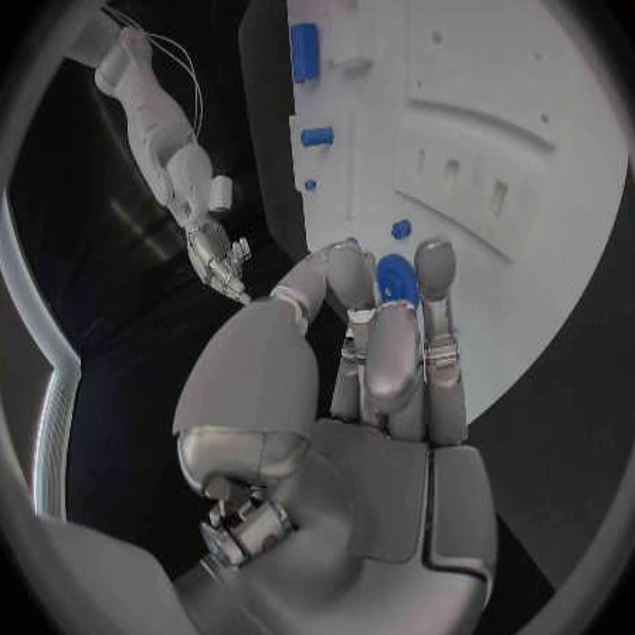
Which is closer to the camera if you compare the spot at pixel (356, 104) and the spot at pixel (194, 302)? the spot at pixel (356, 104)
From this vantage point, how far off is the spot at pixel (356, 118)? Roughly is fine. about 0.15 m
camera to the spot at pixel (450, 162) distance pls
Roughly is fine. about 0.10 m
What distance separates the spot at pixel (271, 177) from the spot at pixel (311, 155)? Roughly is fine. about 0.29 m
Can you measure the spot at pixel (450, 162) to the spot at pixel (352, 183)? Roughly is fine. about 0.12 m
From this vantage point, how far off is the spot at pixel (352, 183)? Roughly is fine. about 0.20 m
